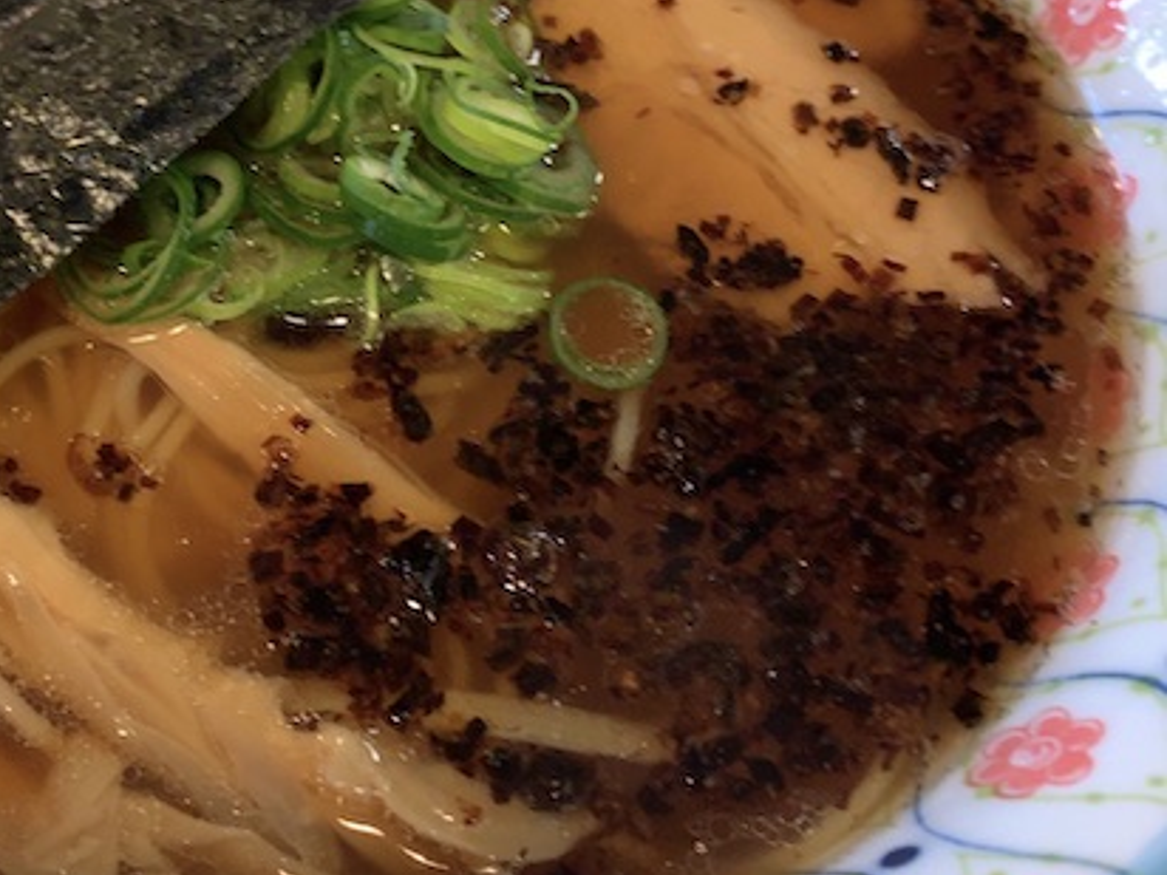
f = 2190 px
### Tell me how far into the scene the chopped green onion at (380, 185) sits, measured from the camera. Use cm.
22.6

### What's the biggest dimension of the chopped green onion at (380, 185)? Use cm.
5.6

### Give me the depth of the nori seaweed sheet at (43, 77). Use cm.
22.3

